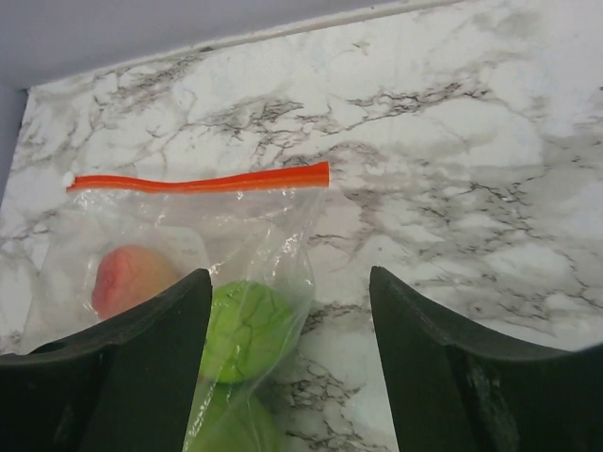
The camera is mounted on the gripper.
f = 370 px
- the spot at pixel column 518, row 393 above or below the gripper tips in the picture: below
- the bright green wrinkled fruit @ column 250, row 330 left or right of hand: left
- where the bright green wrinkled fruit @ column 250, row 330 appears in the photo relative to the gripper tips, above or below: below
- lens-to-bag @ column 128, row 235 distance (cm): 37.3
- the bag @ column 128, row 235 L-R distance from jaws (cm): left 17.1
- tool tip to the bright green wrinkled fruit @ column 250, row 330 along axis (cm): 1.8
